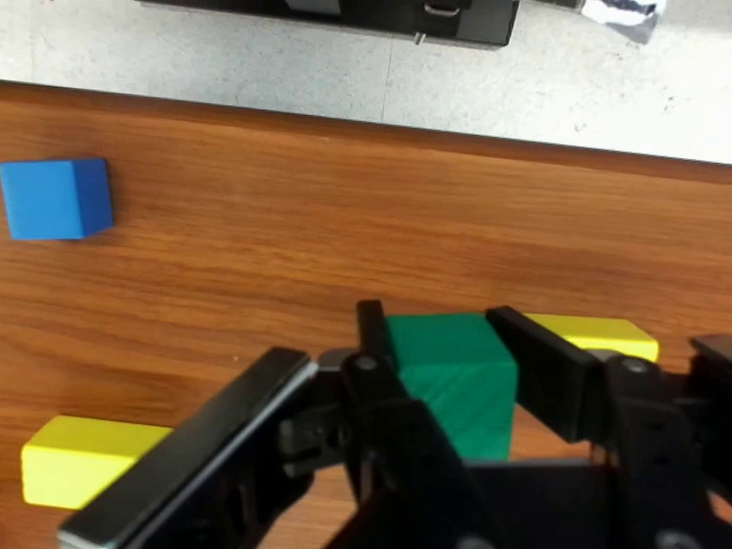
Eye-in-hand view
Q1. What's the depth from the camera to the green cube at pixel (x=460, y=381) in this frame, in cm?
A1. 14.1 cm

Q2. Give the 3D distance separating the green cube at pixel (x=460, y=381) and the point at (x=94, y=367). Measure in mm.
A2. 194 mm

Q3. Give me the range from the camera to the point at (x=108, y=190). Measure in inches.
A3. 9.3 in

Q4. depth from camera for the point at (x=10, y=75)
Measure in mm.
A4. 988 mm

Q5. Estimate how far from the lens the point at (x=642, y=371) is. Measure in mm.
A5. 122 mm

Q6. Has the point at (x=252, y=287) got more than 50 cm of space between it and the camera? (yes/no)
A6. no

